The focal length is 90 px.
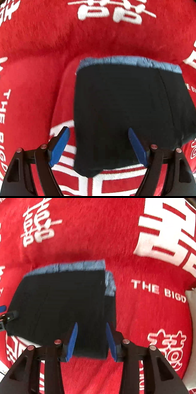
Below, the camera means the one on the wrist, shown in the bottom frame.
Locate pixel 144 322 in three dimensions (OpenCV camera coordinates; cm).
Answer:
(11.5, 6.3, 19.9)

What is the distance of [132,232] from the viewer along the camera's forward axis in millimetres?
151

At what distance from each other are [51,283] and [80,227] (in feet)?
0.463

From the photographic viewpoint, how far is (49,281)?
7.64 inches

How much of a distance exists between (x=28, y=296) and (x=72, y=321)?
13.3 centimetres

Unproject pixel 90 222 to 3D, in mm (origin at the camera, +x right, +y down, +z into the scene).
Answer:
(-12, -153, 146)

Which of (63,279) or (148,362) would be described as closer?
(148,362)

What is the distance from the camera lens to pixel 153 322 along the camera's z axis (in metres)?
0.198

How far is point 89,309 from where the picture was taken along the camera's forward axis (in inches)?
6.25

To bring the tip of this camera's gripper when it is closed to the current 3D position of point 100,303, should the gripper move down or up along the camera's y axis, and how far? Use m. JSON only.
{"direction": "up", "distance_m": 0.031}

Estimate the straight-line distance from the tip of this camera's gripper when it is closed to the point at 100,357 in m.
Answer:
0.052

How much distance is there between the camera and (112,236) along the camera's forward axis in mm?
171

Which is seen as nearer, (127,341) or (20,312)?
(127,341)

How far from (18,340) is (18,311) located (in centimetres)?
12.0

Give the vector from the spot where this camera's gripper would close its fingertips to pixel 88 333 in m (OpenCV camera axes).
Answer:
(-0.007, 0.016, 0.010)

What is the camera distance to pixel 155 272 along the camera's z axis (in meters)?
0.239

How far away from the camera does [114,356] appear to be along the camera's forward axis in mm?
71

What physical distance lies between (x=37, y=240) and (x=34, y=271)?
0.095 m

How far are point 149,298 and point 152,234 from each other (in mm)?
165

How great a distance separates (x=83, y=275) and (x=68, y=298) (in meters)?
0.059

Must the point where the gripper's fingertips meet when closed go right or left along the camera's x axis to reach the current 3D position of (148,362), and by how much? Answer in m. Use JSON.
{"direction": "right", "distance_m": 0.051}

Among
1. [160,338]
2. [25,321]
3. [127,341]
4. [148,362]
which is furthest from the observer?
[160,338]

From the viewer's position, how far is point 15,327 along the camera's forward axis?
0.444 feet

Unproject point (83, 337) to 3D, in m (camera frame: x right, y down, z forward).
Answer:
(-0.021, 0.065, 0.133)

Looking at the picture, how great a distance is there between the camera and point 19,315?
0.152 meters

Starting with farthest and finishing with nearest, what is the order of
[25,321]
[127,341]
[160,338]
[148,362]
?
[160,338]
[25,321]
[127,341]
[148,362]
